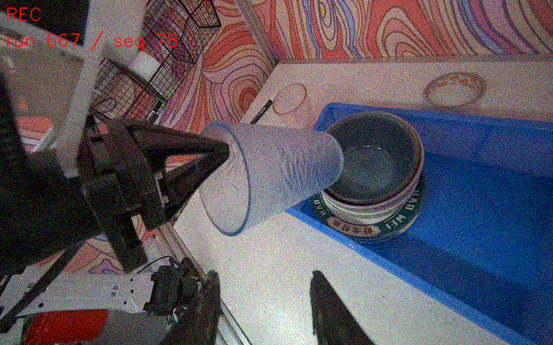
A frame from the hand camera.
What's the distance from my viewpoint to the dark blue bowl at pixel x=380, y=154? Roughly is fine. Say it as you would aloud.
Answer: Thirty-three centimetres
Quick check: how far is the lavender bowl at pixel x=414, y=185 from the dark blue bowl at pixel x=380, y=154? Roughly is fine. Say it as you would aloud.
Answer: Nine centimetres
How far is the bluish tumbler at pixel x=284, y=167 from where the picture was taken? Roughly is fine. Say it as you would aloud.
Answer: Fifteen centimetres
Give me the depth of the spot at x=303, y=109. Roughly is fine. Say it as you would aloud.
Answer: Forty-two centimetres
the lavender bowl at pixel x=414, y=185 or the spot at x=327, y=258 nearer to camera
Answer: The lavender bowl at pixel x=414, y=185
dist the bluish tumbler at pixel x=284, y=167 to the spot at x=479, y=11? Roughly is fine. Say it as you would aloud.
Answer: Fifty-four centimetres
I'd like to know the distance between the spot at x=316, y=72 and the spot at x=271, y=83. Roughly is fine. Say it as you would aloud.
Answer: Eighteen centimetres
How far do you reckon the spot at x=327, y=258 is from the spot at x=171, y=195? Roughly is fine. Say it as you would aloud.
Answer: Thirty-four centimetres
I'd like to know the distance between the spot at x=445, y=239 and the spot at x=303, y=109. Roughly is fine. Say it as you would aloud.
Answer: Thirty-three centimetres
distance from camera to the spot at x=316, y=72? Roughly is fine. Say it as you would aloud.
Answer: Sixty-four centimetres
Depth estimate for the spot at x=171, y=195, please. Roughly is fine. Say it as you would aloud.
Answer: Fifteen centimetres
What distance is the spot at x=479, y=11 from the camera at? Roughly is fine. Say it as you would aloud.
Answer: Thirty-seven centimetres
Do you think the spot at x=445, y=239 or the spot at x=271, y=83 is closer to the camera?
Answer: The spot at x=445, y=239
